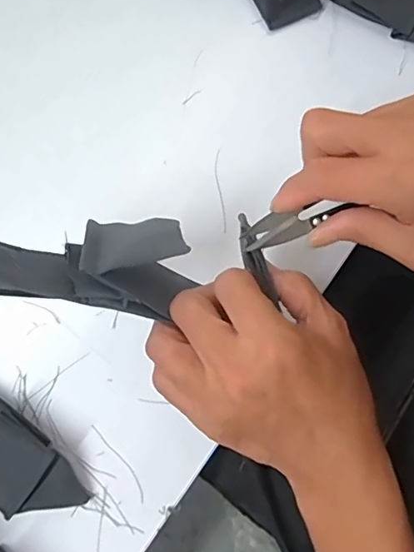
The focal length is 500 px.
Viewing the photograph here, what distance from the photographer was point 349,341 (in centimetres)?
25.7

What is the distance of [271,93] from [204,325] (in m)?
0.216

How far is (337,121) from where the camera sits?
20.5cm

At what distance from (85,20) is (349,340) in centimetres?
32.6

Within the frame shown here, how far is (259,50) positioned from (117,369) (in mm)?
266

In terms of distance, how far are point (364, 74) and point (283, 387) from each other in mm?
268

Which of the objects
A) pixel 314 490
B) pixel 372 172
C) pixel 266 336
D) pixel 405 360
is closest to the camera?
pixel 372 172

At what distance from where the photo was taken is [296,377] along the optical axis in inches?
8.95

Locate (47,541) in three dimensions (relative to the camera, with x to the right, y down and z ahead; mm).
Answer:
(-108, 174, 361)

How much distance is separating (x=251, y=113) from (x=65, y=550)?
33.2 centimetres

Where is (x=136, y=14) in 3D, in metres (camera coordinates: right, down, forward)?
(-0.059, -0.218, 0.383)

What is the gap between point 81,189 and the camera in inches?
14.84

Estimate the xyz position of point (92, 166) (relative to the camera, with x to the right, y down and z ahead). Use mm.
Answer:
(-90, -87, 378)

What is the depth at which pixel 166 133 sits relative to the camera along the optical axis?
0.374 meters

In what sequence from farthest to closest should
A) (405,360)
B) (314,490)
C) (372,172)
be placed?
(405,360)
(314,490)
(372,172)

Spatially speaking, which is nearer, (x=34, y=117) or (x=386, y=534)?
(x=386, y=534)

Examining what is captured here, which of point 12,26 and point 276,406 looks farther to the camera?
point 12,26

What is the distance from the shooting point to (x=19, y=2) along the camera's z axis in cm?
38.5

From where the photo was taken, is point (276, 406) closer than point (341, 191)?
No

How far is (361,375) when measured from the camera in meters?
0.256

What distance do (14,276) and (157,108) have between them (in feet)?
0.650

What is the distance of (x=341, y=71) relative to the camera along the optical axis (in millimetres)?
376

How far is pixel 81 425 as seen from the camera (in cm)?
36.4
